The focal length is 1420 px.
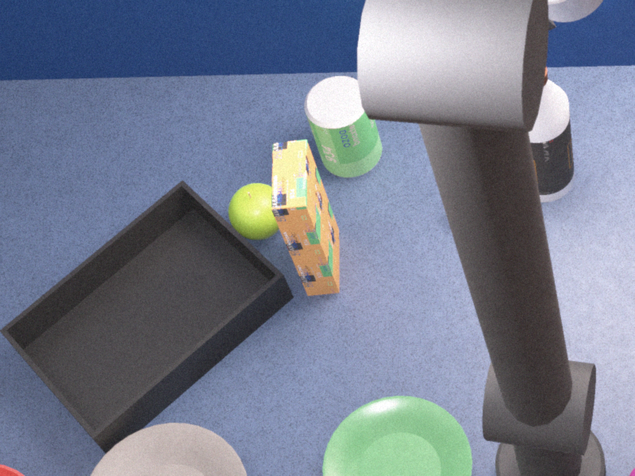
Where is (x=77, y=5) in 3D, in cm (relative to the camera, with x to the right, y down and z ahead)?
(-29.2, -28.3, 173.0)

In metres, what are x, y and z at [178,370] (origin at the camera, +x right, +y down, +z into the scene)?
(-0.152, 0.145, 1.554)

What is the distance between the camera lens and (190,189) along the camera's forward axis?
1.667 meters

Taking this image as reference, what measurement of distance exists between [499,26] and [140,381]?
3.102ft

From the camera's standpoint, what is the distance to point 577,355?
151.7cm

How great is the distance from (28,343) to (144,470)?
0.228m

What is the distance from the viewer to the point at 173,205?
1683 mm

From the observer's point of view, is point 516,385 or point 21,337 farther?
point 21,337

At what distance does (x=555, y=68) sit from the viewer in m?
1.718

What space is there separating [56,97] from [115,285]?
0.312 metres

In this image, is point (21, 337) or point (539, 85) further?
point (21, 337)

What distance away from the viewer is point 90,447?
157.7cm

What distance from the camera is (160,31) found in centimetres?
175.3

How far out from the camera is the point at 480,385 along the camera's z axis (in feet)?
4.991

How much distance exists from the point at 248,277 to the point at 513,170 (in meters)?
0.810

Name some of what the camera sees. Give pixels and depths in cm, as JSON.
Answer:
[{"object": "bin", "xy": [148, 315], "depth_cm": 164.8}, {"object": "can", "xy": [342, 128], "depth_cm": 160.5}]

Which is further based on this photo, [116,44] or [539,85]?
[116,44]

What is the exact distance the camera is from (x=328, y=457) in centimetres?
149.0
